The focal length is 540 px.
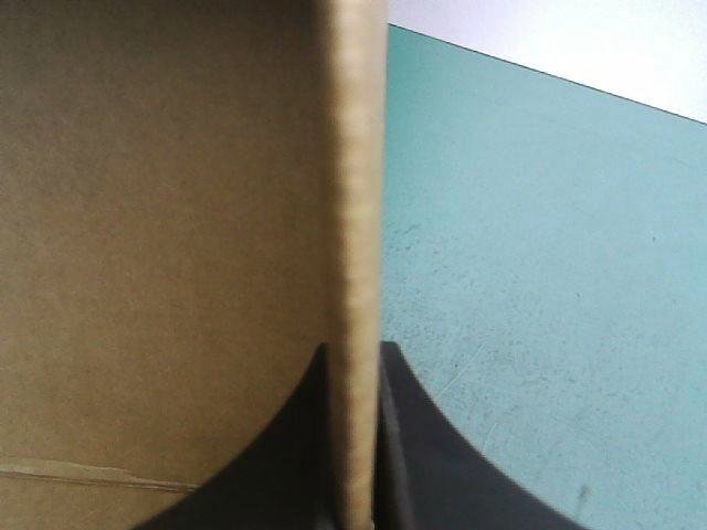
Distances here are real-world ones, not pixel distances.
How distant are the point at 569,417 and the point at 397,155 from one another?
263 millimetres

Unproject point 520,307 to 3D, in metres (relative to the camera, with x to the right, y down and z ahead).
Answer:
(0.137, 0.056, 0.445)

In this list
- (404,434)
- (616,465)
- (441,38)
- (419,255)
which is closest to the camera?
(404,434)

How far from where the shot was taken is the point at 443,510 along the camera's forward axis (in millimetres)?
63

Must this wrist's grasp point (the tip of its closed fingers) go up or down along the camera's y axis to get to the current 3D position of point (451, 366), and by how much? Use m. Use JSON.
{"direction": "down", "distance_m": 0.067}

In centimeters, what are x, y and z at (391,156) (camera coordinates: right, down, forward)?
(3.7, -7.7, 50.9)

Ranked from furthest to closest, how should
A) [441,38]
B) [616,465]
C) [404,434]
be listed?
[441,38] → [616,465] → [404,434]

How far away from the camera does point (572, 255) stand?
1.521ft

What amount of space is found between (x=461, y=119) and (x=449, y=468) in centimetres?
48.4

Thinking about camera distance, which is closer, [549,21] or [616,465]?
[616,465]

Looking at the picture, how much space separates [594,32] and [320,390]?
592mm

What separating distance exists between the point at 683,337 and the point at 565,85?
25.9cm

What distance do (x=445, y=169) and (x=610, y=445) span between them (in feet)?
0.85

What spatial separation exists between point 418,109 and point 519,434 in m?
0.30

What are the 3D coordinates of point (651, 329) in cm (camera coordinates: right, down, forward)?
(23.6, 7.2, 43.6)

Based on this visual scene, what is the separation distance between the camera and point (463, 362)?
1.397 feet

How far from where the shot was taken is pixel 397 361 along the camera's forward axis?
111mm

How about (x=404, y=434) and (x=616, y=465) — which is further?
(x=616, y=465)

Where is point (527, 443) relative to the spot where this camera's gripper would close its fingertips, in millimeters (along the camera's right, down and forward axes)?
(126, 117, 277)

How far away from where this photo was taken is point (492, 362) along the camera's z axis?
0.42m

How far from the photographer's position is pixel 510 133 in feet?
1.70

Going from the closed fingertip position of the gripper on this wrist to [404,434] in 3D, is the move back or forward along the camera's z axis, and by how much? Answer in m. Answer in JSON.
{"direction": "back", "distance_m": 0.040}

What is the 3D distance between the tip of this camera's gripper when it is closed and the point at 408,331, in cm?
32.0

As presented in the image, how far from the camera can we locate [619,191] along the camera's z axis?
0.49m

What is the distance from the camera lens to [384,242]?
47.1 cm

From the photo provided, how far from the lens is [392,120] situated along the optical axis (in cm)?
52.6
